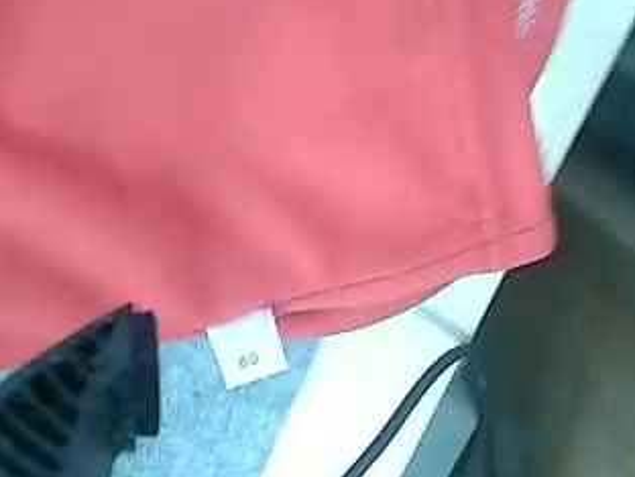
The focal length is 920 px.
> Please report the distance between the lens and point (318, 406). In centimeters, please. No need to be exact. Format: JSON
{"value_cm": 26}
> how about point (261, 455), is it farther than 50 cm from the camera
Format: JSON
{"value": false}
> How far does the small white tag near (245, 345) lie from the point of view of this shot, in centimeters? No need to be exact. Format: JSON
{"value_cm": 24}
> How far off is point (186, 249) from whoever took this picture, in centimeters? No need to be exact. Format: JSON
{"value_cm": 22}
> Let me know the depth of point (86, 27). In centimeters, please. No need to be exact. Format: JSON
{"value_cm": 21}
